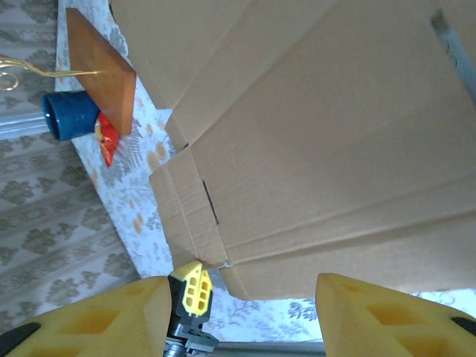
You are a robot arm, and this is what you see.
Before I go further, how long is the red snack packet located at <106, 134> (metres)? Around 0.082 m long.
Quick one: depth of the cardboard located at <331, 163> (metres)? It's 0.228 m away.
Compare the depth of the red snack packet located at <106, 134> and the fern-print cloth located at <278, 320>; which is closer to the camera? It's the fern-print cloth.
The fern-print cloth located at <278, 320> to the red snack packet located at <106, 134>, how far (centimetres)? Looks like 41.3 cm.
